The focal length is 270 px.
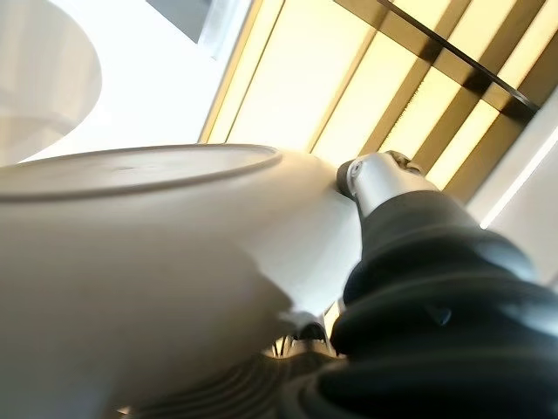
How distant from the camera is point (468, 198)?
788 millimetres

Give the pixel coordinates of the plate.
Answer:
(147, 261)
